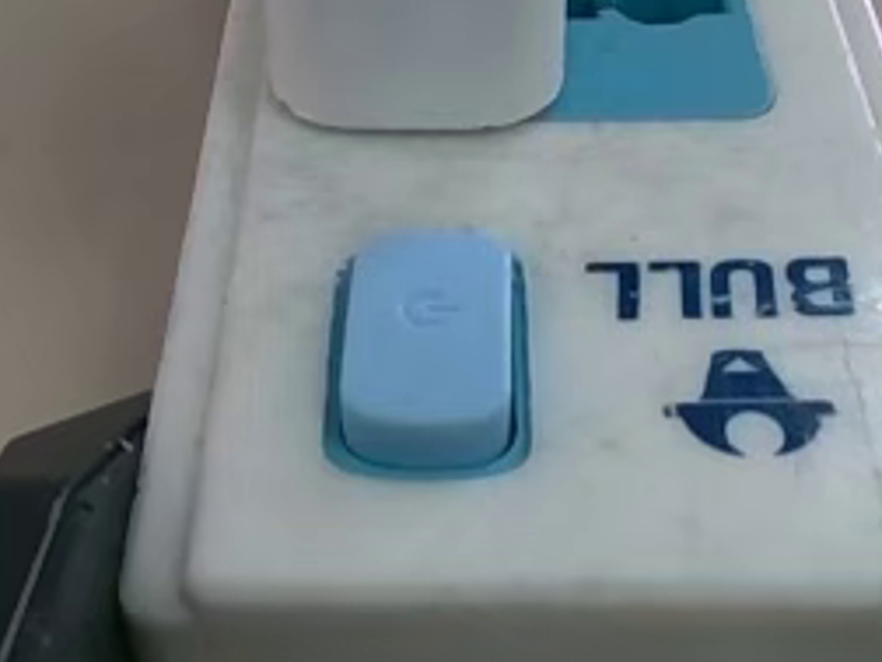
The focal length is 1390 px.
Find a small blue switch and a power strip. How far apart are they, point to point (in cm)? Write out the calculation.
Small blue switch: at (425, 313), depth ≈ 9.0 cm
Power strip: at (768, 544), depth ≈ 8.1 cm
Offset in the image plane ≈ 2.5 cm
Depth offset = 9.0 - 8.1 = 0.9 cm
Straight-line distance = √(offset in the image plane² + depth offset²) = √(2.5² + 0.9²) = 2.7 cm
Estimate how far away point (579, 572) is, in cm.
8.0
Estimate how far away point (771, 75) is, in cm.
11.3
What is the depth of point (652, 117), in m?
0.109
